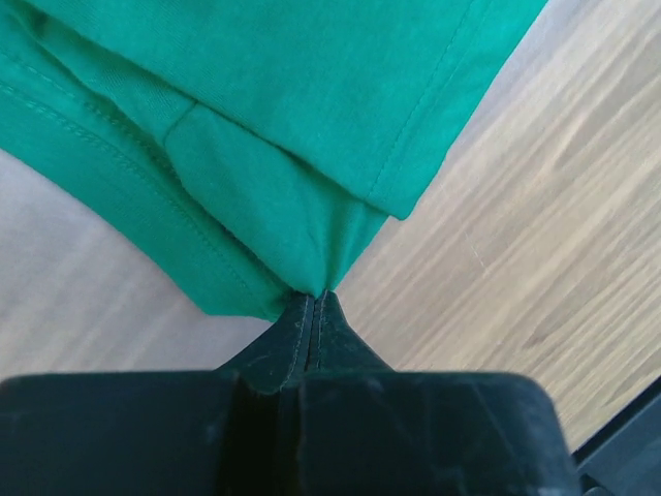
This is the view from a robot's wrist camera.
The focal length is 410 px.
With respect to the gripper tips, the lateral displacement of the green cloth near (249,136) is 0.020 m left.
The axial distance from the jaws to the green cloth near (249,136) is 0.025 m.
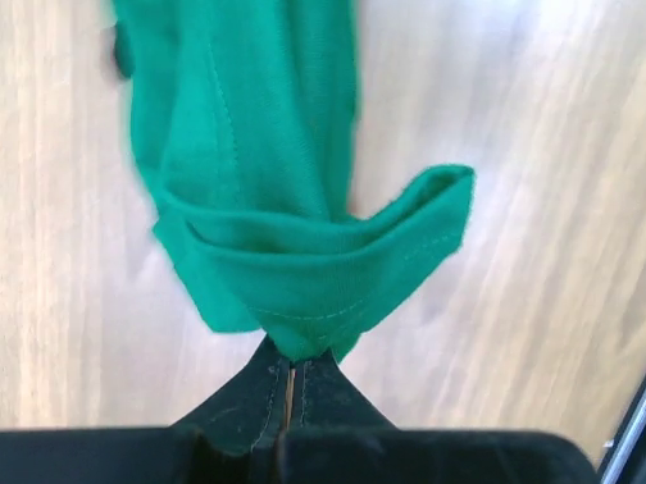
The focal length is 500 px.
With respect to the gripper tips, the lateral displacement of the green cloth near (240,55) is 0.022 m left.
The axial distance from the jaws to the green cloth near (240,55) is 0.096 m.
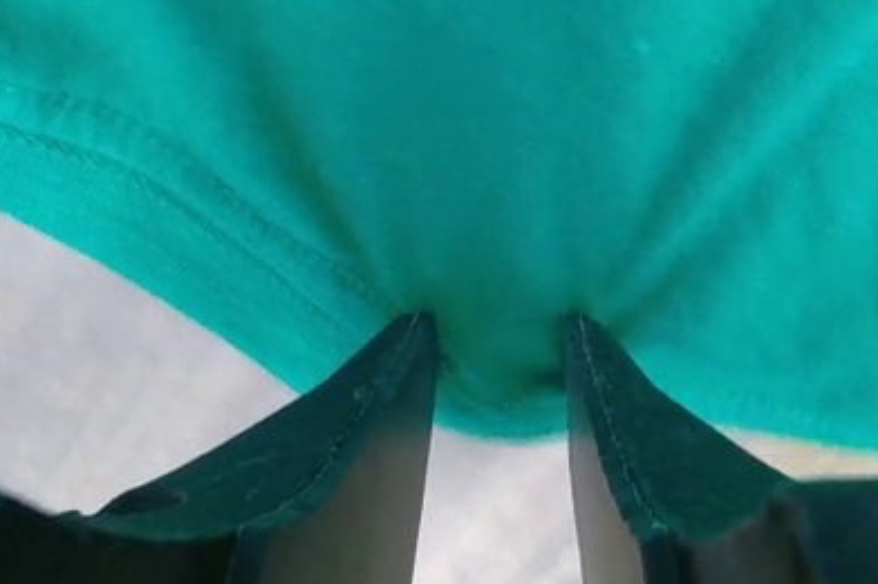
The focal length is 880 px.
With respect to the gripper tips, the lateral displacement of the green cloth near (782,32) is 0.041 m right.
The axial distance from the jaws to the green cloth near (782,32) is 0.019 m.
